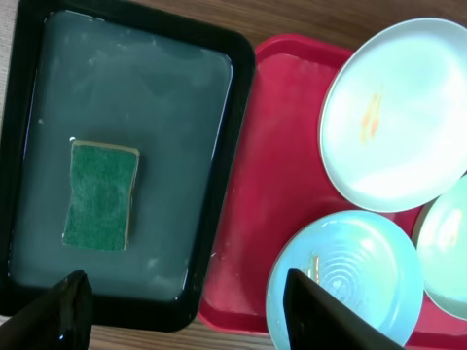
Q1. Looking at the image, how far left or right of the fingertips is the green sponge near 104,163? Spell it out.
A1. left: seven centimetres

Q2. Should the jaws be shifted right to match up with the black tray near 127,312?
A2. no

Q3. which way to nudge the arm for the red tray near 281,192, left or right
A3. right

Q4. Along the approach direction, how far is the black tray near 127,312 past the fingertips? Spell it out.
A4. fifteen centimetres

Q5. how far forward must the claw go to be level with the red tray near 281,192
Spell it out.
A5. twenty-one centimetres

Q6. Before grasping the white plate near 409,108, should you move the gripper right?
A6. yes

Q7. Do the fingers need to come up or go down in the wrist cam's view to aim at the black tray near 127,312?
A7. down

